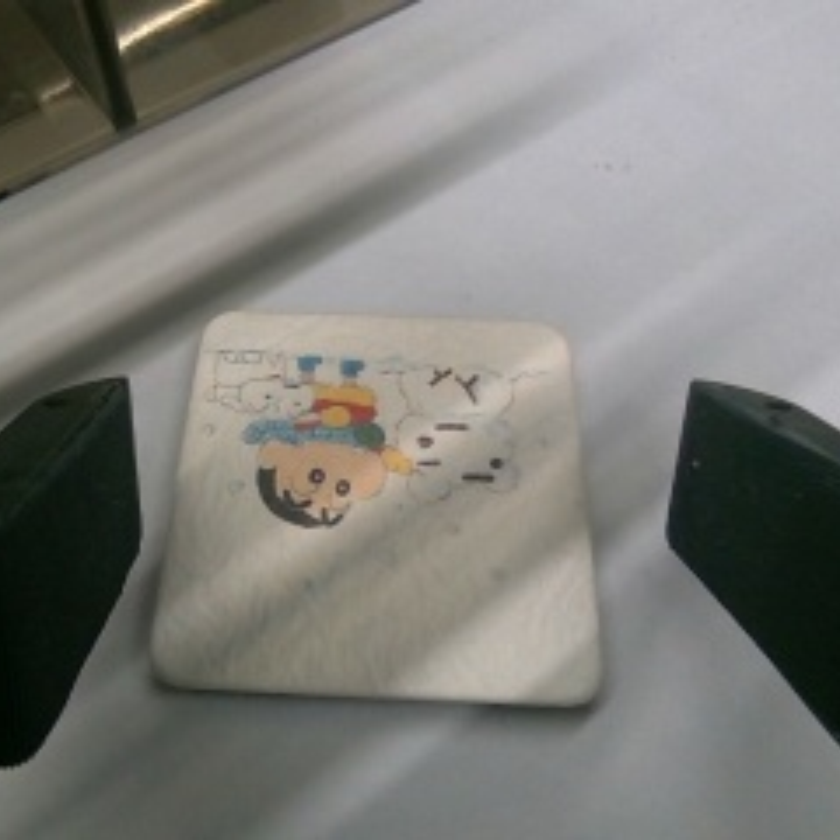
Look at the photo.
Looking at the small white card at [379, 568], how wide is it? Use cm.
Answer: 5.7 centimeters
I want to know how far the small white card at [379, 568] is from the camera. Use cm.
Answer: 10.3 centimeters
